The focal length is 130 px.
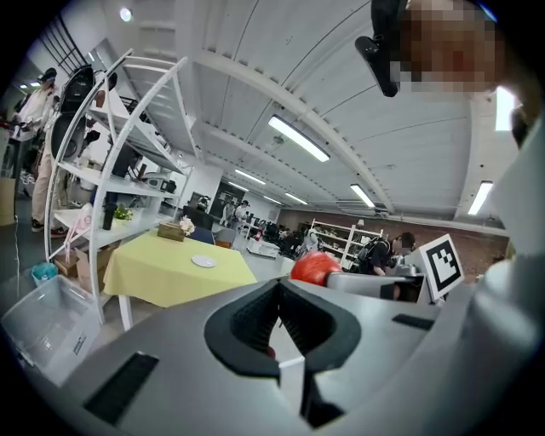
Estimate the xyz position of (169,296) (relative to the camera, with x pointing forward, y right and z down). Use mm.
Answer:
(430, -471, 359)

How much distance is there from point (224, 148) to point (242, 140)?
1163 millimetres

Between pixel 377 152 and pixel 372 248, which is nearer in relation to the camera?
pixel 372 248

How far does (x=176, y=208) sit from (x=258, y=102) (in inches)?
95.04

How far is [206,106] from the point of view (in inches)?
78.36

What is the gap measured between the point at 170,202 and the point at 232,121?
493.2 centimetres

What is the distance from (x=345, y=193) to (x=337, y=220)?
4.270 feet

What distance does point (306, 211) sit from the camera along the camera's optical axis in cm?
598.2

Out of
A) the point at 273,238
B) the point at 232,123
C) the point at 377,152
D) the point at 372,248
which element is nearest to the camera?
the point at 372,248

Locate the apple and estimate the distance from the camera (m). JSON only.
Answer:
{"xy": [317, 269], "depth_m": 0.150}

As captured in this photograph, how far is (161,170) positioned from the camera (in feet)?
6.256

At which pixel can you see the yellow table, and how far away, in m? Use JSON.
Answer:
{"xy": [174, 271], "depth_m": 0.514}

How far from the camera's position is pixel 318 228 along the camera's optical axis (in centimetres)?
518.6

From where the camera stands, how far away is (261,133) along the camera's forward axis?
2561 mm

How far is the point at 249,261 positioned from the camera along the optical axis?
3.230 metres

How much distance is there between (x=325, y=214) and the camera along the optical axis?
5.361m

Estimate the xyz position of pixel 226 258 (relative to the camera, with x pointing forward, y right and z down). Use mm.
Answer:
(960, -376, 327)

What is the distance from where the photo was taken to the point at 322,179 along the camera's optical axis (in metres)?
3.696

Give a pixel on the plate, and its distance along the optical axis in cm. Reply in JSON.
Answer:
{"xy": [204, 262], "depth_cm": 72.2}

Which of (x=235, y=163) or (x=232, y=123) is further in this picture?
(x=235, y=163)
